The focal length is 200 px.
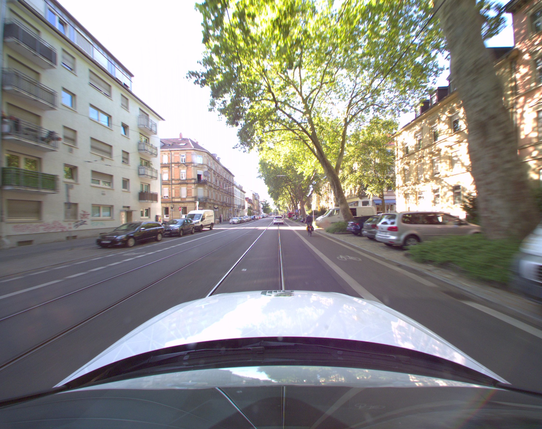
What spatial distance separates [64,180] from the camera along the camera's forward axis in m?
14.6

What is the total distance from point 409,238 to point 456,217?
2280 mm

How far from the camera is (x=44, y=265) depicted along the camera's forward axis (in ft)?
25.2

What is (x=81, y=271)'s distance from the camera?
6.34 metres

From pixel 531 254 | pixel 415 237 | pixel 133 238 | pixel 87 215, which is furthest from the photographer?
pixel 87 215

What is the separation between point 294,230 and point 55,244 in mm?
17757

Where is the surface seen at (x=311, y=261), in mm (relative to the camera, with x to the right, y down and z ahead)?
(1249, 1614, 6907)

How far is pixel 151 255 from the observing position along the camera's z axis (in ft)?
28.9

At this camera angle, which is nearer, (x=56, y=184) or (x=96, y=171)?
(x=56, y=184)

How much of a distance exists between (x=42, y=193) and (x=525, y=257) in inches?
829

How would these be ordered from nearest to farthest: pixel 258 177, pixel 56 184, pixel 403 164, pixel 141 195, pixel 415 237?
pixel 415 237 → pixel 56 184 → pixel 141 195 → pixel 403 164 → pixel 258 177

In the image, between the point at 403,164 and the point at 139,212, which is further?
the point at 403,164

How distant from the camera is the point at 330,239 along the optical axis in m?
13.4

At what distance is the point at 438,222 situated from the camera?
838 cm

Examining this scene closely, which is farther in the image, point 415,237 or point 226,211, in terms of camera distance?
point 226,211

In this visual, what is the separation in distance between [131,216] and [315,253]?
815 inches

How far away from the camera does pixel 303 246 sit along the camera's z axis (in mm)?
10256

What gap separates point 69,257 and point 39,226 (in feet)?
22.7

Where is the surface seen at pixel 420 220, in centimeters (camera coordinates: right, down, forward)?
(601, 29, 838)

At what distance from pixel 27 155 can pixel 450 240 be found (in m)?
21.9

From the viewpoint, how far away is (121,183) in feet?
64.3

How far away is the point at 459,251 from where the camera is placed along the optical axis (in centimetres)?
542

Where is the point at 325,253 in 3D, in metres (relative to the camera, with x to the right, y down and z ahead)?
(2.08, 1.64, 8.33)
